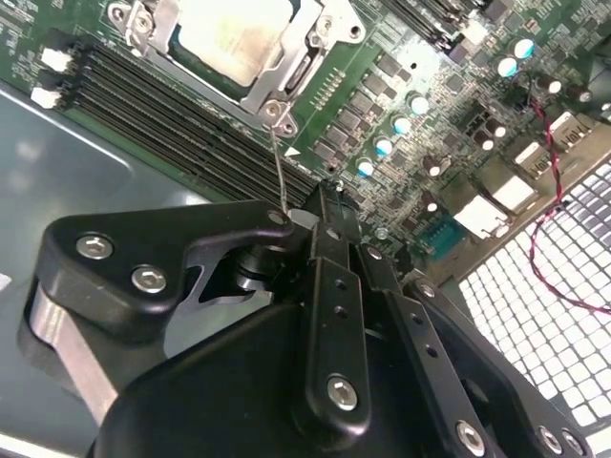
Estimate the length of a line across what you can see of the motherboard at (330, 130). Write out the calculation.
Physical size ≈ 25.1 cm
Opposite edges: (91, 130), (590, 130)
Size in pixels = 590 − 91 = 499 px
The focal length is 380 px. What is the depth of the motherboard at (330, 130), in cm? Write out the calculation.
Distance = focal length × physical size / size in pixels = 380 × 25.1 / 499 = 19.1 cm
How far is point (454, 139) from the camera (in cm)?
19.7
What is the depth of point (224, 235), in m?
0.09
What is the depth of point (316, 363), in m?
0.07
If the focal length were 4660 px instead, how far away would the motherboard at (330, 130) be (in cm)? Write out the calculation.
Distance = focal length × physical size / size in pixels = 4660 × 25.1 / 499 = 234.4 cm
